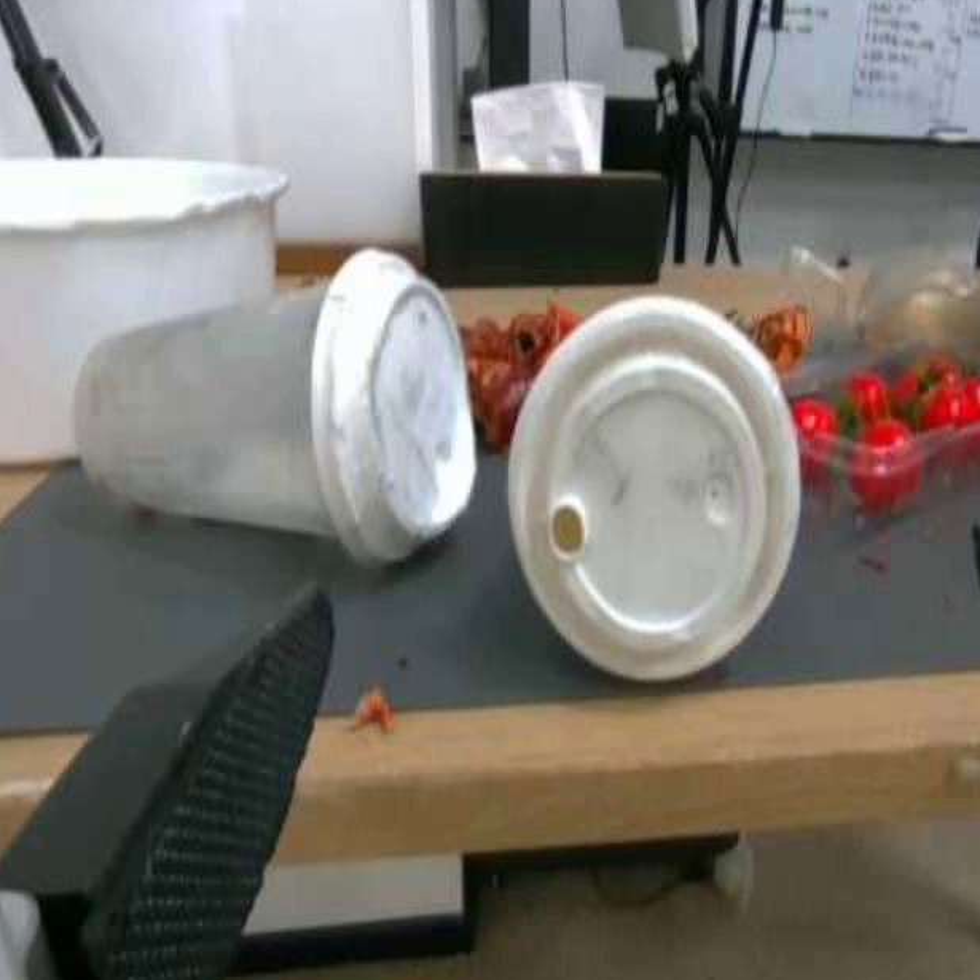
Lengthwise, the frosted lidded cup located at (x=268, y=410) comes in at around 15.5 cm.
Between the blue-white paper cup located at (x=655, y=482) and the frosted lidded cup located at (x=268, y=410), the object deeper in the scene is the frosted lidded cup.
